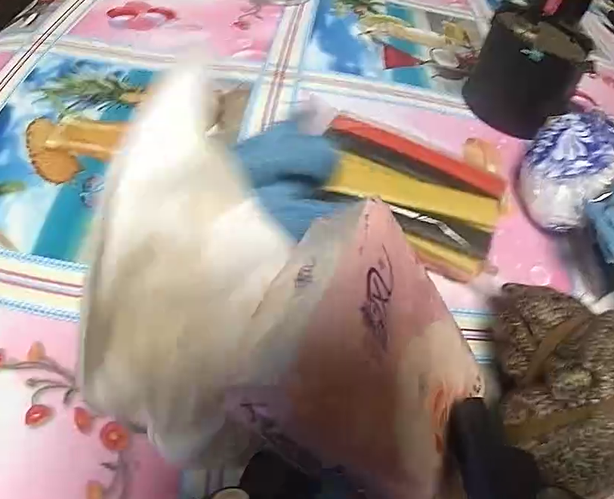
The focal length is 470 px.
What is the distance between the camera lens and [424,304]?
0.334 feet

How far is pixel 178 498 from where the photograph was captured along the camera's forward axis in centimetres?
11.8

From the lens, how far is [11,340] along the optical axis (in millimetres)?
136

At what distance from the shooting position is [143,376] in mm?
96

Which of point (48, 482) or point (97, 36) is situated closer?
point (48, 482)

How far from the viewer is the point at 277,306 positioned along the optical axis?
82 mm

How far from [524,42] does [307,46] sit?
0.426 feet

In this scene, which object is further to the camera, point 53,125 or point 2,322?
point 53,125

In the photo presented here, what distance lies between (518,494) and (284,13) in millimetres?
314

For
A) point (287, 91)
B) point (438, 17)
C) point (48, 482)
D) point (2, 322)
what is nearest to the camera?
point (48, 482)

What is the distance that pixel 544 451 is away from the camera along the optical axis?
10.7cm

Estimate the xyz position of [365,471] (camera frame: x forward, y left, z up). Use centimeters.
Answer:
(8.3, -1.0, -4.3)

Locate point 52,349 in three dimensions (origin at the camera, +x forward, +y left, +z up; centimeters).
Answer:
(13.8, 8.8, -3.1)

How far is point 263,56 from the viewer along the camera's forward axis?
0.256 meters

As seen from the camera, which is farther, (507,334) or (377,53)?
(377,53)

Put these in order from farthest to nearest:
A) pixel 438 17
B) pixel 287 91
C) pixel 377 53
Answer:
pixel 438 17, pixel 377 53, pixel 287 91

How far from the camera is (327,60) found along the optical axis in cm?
26.2

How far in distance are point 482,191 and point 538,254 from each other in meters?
0.042

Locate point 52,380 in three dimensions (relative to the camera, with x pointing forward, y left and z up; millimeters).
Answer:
(132, 86, -40)

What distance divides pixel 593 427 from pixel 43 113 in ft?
0.856

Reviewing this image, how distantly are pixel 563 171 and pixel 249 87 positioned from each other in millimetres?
163

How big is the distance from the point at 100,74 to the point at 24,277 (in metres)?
0.127

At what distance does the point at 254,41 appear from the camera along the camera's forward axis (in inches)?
10.47
